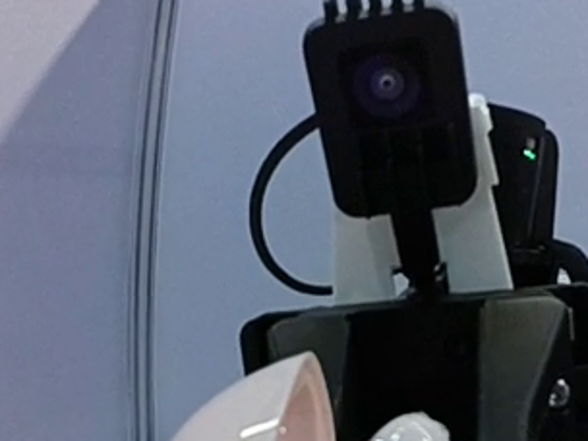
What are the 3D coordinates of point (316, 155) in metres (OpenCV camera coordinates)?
(0.031, -0.091, 0.928)

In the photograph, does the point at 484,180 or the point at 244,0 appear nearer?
the point at 484,180

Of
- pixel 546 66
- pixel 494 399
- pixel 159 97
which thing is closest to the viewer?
pixel 494 399

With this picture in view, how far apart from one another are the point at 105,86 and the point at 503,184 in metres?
0.805

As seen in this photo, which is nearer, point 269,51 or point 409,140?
point 409,140

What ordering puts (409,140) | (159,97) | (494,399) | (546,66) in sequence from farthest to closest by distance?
1. (159,97)
2. (546,66)
3. (409,140)
4. (494,399)

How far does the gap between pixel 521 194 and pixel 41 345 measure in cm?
76.9

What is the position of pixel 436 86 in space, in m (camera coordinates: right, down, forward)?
(0.032, -0.031, 0.147)

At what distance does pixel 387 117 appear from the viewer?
152 millimetres

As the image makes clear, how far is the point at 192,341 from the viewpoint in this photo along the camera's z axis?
102.5 centimetres

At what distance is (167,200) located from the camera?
1.034 meters

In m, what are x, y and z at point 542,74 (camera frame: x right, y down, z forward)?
(0.315, -0.196, 0.801)

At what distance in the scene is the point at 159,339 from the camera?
3.449 feet

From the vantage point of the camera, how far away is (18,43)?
0.762 metres

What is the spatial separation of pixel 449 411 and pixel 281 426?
3.70 inches

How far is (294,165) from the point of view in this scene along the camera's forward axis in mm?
941

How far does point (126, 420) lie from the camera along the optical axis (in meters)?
1.029

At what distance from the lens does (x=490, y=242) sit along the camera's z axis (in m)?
0.172

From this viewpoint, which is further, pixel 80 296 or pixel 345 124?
pixel 80 296

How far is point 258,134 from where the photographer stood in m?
0.967

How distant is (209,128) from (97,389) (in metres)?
0.430

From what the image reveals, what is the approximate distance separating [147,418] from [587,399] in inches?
39.41

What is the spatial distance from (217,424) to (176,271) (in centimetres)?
97.6
